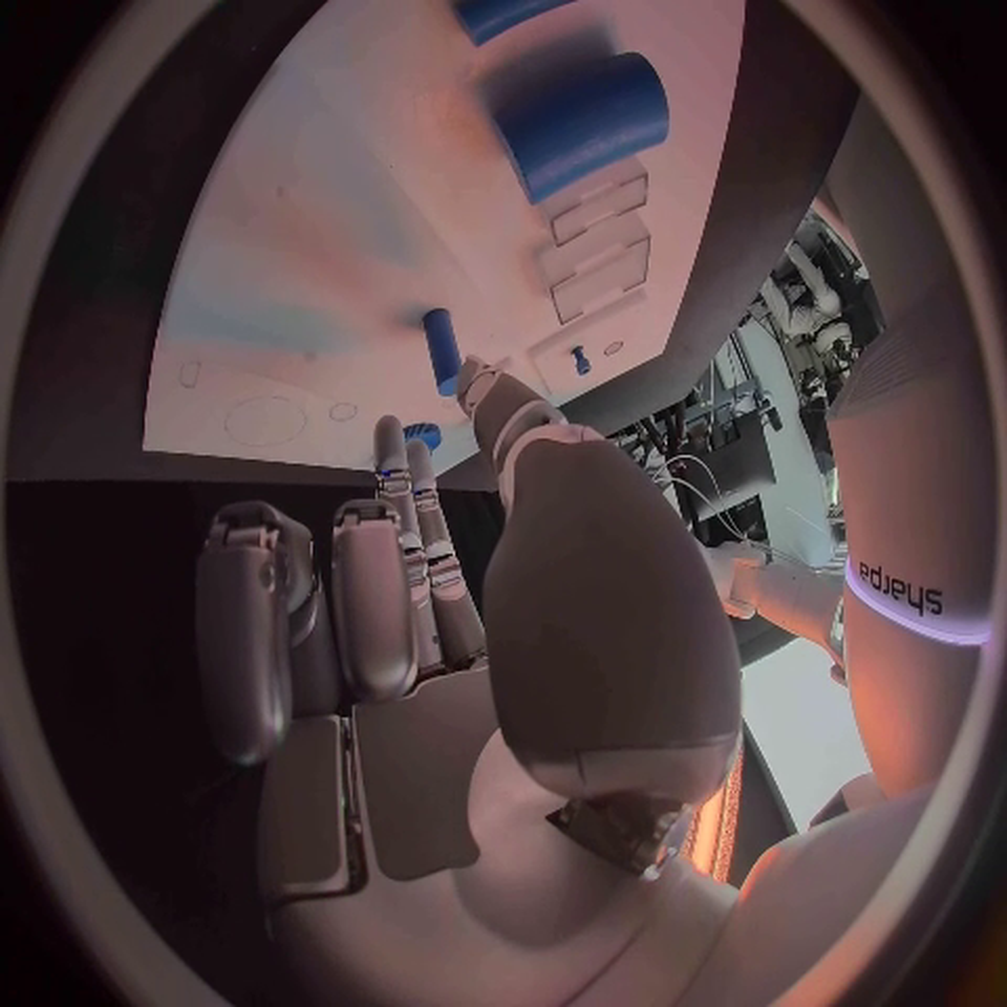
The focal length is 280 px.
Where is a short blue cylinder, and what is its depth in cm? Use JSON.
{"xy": [439, 330], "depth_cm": 14.3}
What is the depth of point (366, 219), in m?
0.09
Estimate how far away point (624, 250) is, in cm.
13.0
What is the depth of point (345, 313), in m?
0.13
